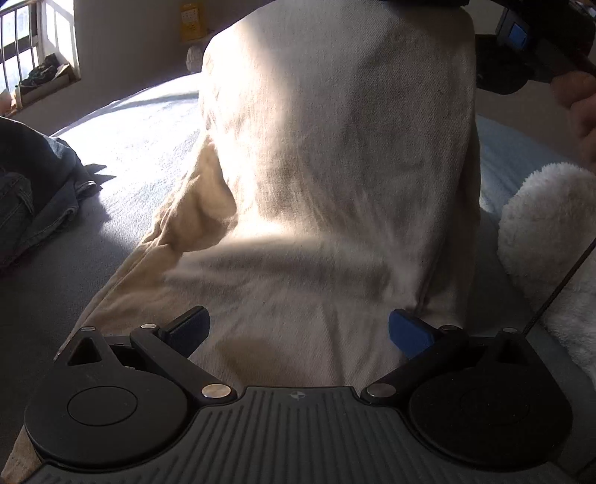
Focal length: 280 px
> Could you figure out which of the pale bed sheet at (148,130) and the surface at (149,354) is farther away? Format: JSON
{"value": "pale bed sheet at (148,130)"}
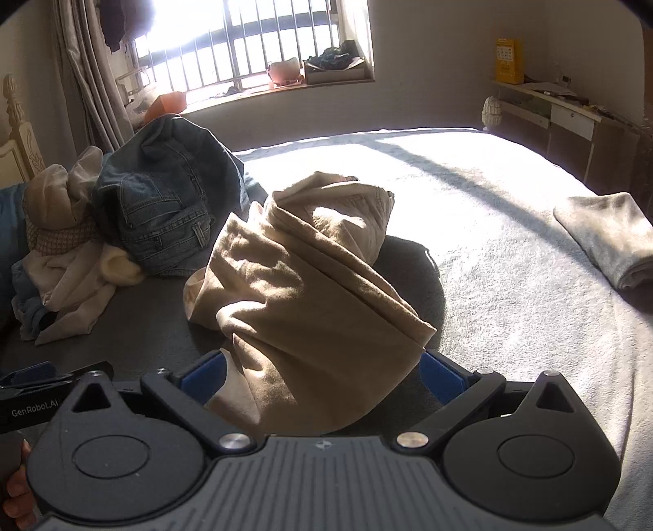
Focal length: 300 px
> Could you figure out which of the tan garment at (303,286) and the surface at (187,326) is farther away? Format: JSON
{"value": "surface at (187,326)"}
